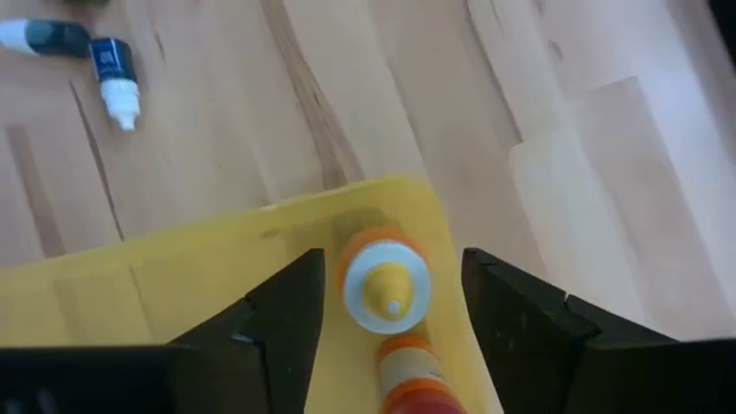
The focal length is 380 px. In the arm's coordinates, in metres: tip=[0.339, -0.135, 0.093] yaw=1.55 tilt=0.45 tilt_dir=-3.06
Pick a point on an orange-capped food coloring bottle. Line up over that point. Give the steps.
Orange-capped food coloring bottle: at (418, 392)
Spot straight below the gripper: (402, 267)
Error right in the image: about 0.007 m
Error up in the image: about -0.047 m
Image right, in the arm's axes = (cos(yaw), sin(yaw)) = (cos(1.55), sin(1.55)) = (0.021, 1.000)
Image up, in the arm's axes = (-sin(yaw), cos(yaw)) = (-1.000, 0.021)
Move = error right * image right + error up * image up = 0.007 * (0.021, 1.000) + (-0.047) * (-1.000, 0.021) = (0.047, 0.006) m
New position = tip + move = (0.339, -0.135) + (0.047, 0.006) = (0.386, -0.129) m
Length of the move = sqrt(0.047^2 + 0.006^2) = 0.047 m
Already lined up (within 0.02 m)? 0.047 >= 0.02, so no
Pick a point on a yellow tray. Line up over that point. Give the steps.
Yellow tray: at (129, 292)
Spot straight below the gripper: (402, 267)
Error right in the image: about -0.148 m
Error up in the image: about -0.023 m
Image right, in the arm's axes = (cos(yaw), sin(yaw)) = (cos(1.55), sin(1.55)) = (0.021, 1.000)
Image up, in the arm's axes = (-sin(yaw), cos(yaw)) = (-1.000, 0.021)
Move = error right * image right + error up * image up = -0.148 * (0.021, 1.000) + (-0.023) * (-1.000, 0.021) = (0.020, -0.148) m
New position = tip + move = (0.339, -0.135) + (0.020, -0.148) = (0.359, -0.283) m
Length of the move = sqrt(0.020^2 + (-0.148)^2) = 0.149 m
Already lined up (within 0.02 m)? 0.149 >= 0.02, so no
